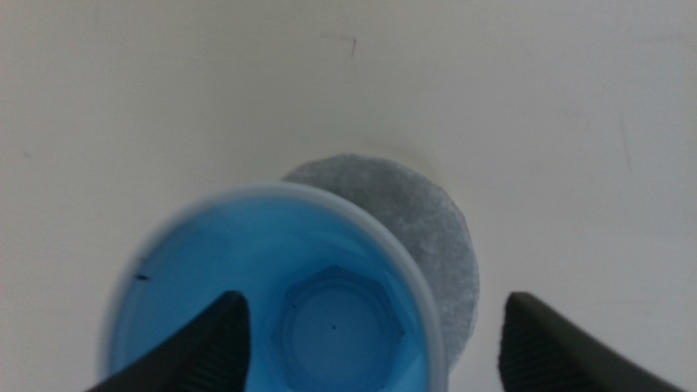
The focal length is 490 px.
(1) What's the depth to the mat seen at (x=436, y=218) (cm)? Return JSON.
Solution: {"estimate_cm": 18.2}
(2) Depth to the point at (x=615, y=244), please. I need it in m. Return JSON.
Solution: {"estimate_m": 0.170}
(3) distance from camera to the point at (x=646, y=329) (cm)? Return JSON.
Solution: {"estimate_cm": 16.4}
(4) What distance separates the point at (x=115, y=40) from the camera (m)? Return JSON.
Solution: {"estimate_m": 0.206}
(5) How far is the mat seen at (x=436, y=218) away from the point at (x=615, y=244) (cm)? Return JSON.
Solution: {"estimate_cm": 6.1}
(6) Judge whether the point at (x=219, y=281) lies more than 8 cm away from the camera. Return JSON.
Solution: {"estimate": true}
